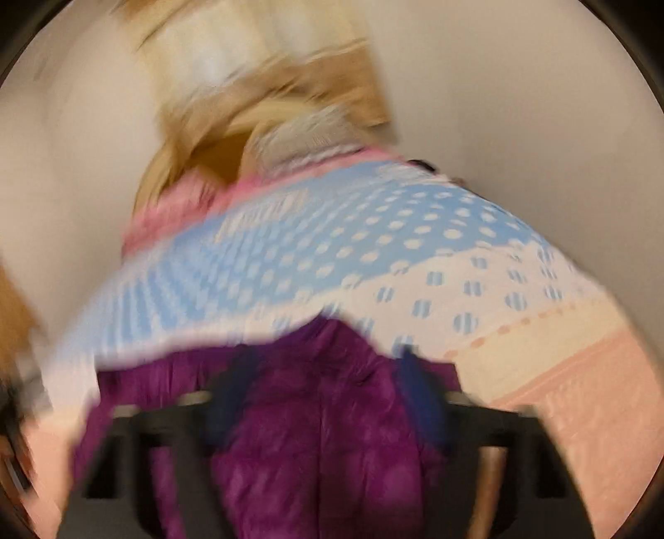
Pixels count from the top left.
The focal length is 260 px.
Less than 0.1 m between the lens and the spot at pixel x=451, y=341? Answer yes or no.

no

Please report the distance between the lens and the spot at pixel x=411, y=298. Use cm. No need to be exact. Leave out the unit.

29

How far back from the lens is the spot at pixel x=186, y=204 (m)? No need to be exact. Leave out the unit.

1.09

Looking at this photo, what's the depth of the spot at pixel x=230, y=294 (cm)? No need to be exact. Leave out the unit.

43

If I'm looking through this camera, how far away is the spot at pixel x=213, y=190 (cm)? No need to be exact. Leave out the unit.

140

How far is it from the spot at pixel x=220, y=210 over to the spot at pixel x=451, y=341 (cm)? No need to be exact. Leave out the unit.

103

